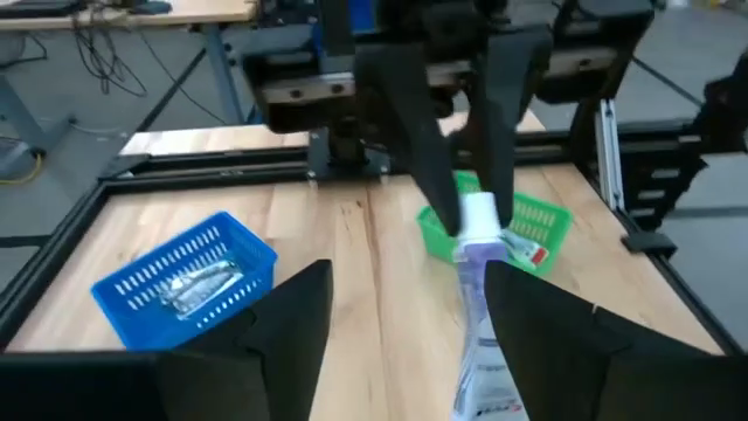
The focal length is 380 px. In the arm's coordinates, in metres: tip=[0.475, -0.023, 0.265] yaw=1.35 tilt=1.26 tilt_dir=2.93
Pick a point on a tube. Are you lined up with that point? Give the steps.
Tube: at (478, 339)
Where the gripper would land if it went straight down: below the picture
Gap right in the picture ≈ 0.024 m
Gap up in the picture ≈ 0.003 m
Picture right, in the arm's axes = (cos(yaw), sin(yaw)) = (cos(1.35), sin(1.35)) = (0.219, 0.976)
Picture up, in the arm's axes = (-sin(yaw), cos(yaw)) = (-0.976, 0.219)
Move = gap right · picture right + gap up · picture up = 0.024 · (0.219, 0.976) + 0.003 · (-0.976, 0.219) = (0.002, 0.024) m
Target = tip + move = (0.475, -0.023) + (0.002, 0.024) = (0.477, 0.001) m
Distance to move = √(0.002² + 0.024²) = 0.024 m
Lined up (within 0.02 m)? 0.024 ≥ 0.02, so no
